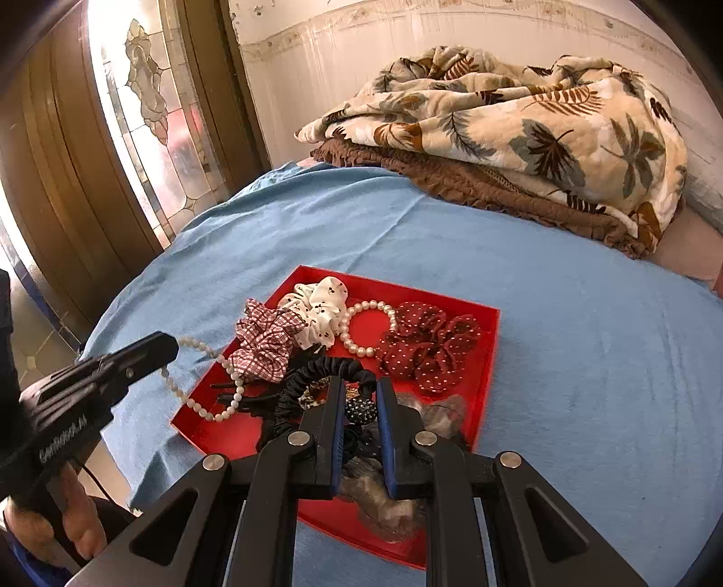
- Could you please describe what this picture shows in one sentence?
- A black gripper reaches over a red tray of scrunchies and white bead bracelets on a bed with a blue sheet, with a folded leaf-patterned blanket behind it.
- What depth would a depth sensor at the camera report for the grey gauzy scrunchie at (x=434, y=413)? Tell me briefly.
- It's about 6.3 inches away.
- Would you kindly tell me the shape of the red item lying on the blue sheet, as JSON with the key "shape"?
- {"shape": "rectangular"}
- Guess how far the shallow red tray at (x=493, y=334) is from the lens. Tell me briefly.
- Roughly 9.2 inches.
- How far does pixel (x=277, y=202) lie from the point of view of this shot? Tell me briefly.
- Close to 22.4 inches.
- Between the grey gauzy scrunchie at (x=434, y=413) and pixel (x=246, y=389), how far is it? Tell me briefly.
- 6.0 inches
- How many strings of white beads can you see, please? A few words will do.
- Two strings of beads
